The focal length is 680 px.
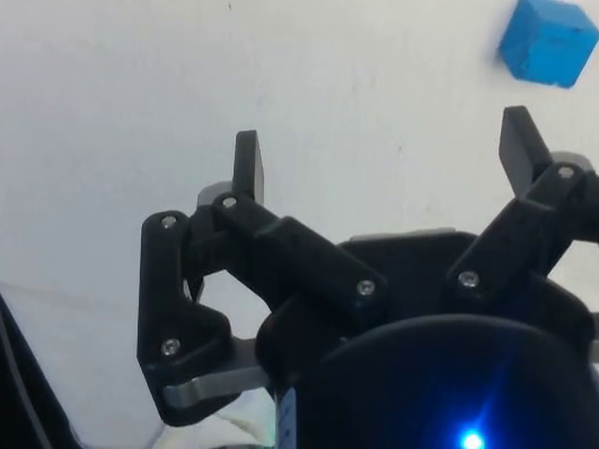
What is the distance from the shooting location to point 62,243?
68.7 centimetres

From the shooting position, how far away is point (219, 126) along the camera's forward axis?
60.9cm

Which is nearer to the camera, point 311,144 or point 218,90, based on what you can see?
point 218,90

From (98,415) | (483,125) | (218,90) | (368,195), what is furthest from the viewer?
(98,415)

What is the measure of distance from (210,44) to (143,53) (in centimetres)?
5.5

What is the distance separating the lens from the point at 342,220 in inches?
27.10

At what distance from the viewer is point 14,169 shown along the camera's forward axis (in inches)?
24.71

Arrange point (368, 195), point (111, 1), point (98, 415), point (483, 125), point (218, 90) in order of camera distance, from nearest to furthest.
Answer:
point (111, 1) < point (218, 90) < point (483, 125) < point (368, 195) < point (98, 415)

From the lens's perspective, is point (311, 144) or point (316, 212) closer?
point (311, 144)

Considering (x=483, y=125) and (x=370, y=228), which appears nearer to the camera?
(x=483, y=125)

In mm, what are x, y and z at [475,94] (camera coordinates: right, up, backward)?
(153, 114, -603)

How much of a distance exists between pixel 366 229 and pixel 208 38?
0.252m

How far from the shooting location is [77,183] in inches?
25.26

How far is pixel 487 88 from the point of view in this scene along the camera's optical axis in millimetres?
600

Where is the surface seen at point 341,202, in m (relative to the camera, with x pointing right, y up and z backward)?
(0.041, 0.022, -0.672)

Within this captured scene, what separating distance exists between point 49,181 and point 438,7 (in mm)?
377

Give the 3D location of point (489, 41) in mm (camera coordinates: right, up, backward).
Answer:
(156, 151, -572)

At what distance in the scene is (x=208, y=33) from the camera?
1.816 ft

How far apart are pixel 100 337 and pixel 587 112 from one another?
558mm

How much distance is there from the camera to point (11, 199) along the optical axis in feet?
2.129

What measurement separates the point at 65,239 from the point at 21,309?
0.392 ft

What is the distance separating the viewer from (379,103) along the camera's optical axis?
1.979 feet

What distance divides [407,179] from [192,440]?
1.582 feet
